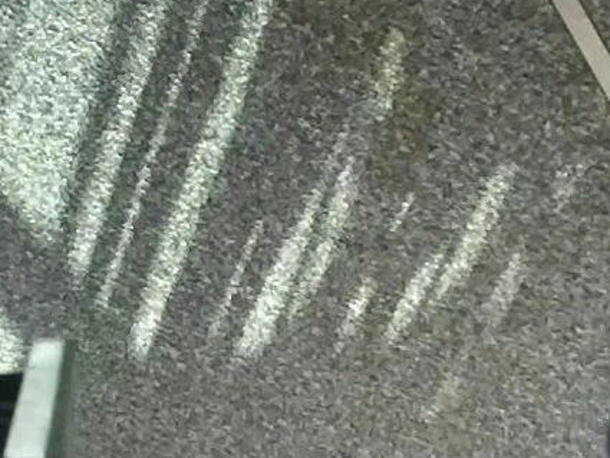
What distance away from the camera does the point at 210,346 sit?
154.9 centimetres

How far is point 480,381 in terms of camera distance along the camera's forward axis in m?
1.542

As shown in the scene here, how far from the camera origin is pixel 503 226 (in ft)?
4.596

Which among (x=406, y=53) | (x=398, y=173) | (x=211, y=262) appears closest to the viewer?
(x=406, y=53)

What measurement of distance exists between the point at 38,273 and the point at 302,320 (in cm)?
41.8

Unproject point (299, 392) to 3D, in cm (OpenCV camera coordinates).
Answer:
(-1.3, 26.2, 158.2)

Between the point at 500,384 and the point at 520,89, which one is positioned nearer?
the point at 520,89

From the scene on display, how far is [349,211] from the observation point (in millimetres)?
1407

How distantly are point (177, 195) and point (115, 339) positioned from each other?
295 mm

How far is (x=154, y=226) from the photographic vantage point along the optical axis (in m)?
1.442

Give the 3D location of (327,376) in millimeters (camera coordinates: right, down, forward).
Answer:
(32, 233, 1561)

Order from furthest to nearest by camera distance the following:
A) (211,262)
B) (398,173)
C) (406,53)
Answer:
(211,262)
(398,173)
(406,53)

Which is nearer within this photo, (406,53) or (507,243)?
(406,53)

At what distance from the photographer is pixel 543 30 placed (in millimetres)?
1258

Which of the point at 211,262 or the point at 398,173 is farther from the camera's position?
the point at 211,262

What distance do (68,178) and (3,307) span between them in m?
0.282

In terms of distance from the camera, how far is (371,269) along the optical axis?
1453 mm

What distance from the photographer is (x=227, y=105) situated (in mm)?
1335

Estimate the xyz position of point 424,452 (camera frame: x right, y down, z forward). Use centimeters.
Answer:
(18.6, 36.2, 162.5)

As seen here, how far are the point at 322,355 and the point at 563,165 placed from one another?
1.492 feet

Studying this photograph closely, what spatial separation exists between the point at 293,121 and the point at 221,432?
586mm

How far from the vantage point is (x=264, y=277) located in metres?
1.476

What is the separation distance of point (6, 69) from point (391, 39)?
0.521m
